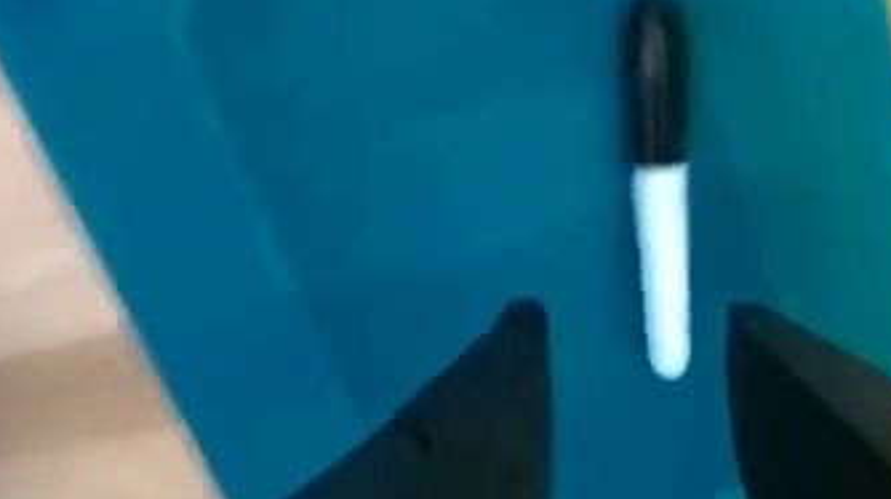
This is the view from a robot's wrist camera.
**Looking at this frame, should the TCP go left to align with the black-capped white marker @ (654, 188)? Answer in JSON.**
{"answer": false}

**Going 23 cm along the direction the fingers point: short of the black-capped white marker @ (654, 188) still? Answer in JSON.**
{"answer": false}

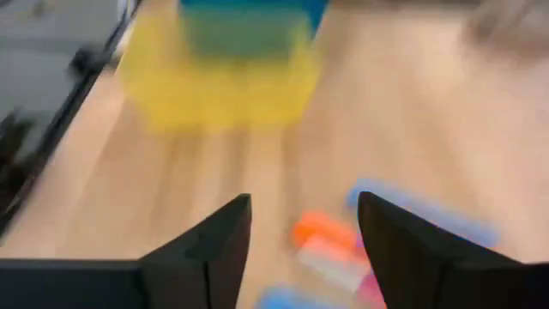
**Looking at this frame, should the TCP go left to align with the yellow bin @ (218, 86)? Answer in JSON.**
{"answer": true}

**Going 9 cm along the direction the fingers point: short of the yellow bin @ (218, 86) still? Answer in JSON.**
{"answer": true}

